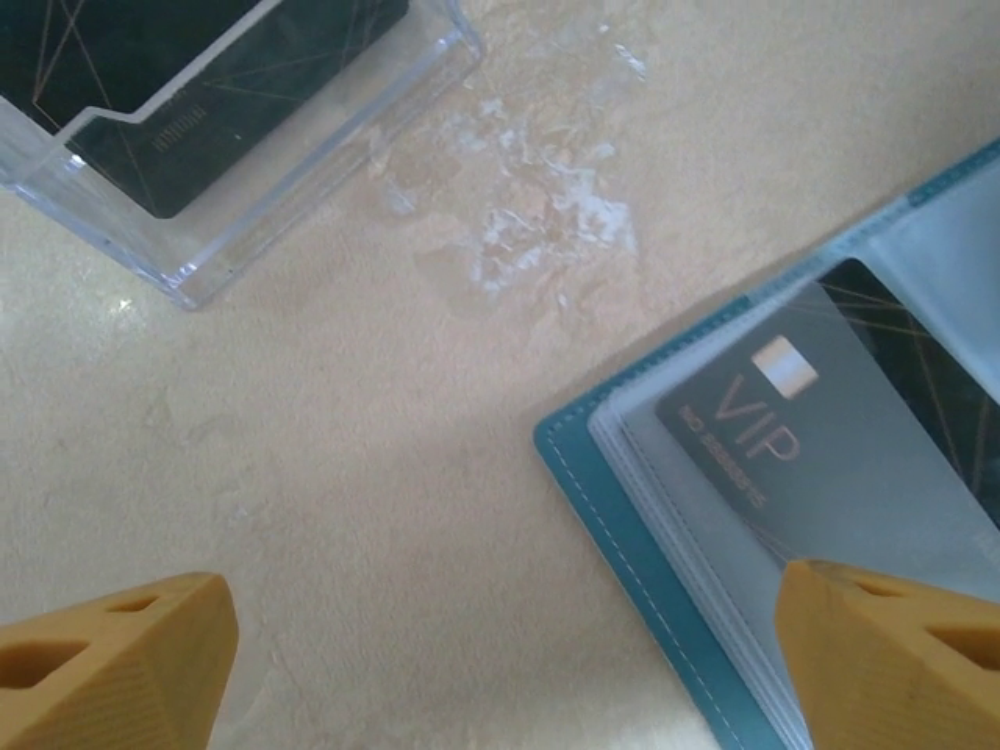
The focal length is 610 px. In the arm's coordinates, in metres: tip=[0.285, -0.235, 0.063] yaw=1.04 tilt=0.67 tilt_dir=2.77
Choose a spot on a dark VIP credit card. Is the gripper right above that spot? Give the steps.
Dark VIP credit card: at (835, 421)
Spot straight below the gripper: (522, 562)
Gap right in the picture ≈ 0.066 m
Gap up in the picture ≈ 0.030 m
Picture right, in the arm's axes = (cos(yaw), sin(yaw)) = (cos(1.04), sin(1.04)) = (0.506, 0.862)
Picture up, in the arm's axes = (-sin(yaw), cos(yaw)) = (-0.862, 0.506)
Move = gap right * picture right + gap up * picture up = 0.066 * (0.506, 0.862) + 0.030 * (-0.862, 0.506) = (0.008, 0.072) m
Target = tip + move = (0.285, -0.235) + (0.008, 0.072) = (0.293, -0.163) m
Length of the move = sqrt(0.008^2 + 0.072^2) = 0.072 m
Lined up (within 0.02 m)? 0.072 >= 0.02, so no
